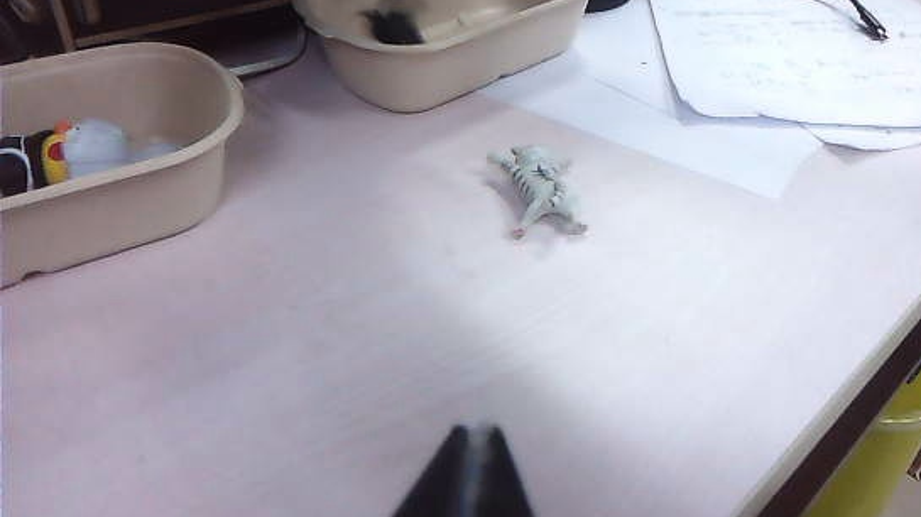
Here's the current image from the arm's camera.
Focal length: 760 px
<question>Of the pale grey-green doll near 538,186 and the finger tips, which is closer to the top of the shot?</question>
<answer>The pale grey-green doll near 538,186.</answer>
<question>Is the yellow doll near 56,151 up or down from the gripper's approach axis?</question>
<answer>Down.</answer>
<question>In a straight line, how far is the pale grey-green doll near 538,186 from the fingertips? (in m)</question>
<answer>0.257 metres.</answer>
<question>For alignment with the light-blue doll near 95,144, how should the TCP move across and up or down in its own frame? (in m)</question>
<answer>0.183 metres to the left; 0.075 metres down.</answer>
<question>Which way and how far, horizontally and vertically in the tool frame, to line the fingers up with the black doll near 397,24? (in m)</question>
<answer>0.094 metres to the left; 0.089 metres down.</answer>
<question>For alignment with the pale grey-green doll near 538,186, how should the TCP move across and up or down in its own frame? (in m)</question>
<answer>0.001 metres to the left; 0.107 metres down.</answer>
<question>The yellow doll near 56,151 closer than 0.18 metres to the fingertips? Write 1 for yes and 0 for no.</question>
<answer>0</answer>
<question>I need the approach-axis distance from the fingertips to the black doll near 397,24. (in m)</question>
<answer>0.398 metres.</answer>
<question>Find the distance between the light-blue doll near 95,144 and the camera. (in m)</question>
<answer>0.320 metres.</answer>
